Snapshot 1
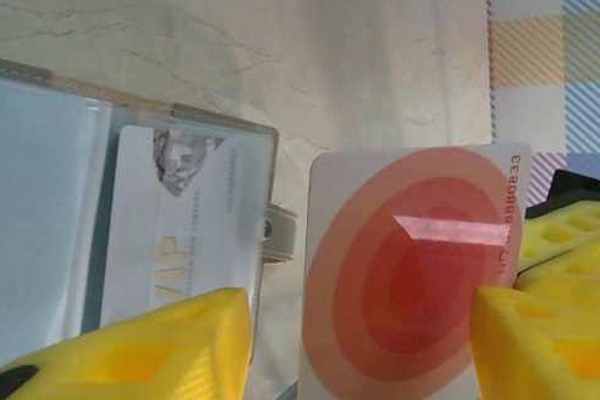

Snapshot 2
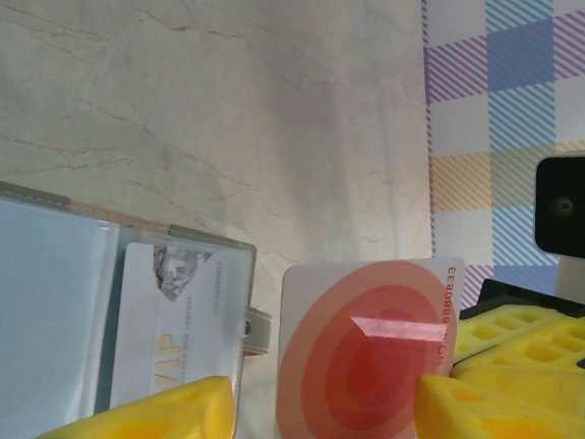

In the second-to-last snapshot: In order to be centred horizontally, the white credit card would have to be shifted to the right.
